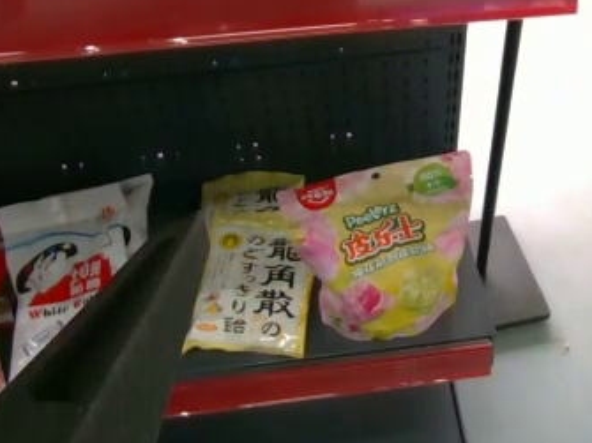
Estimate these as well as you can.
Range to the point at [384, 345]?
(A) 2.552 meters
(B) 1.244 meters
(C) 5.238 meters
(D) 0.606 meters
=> D
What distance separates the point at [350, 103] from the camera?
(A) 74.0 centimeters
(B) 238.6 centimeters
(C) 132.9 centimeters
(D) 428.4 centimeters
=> A
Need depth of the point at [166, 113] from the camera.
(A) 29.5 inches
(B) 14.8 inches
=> A
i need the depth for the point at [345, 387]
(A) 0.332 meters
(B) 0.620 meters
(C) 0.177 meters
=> B
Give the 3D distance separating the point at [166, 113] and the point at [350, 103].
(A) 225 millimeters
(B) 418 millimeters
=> A
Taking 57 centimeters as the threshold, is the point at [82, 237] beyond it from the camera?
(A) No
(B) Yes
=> B
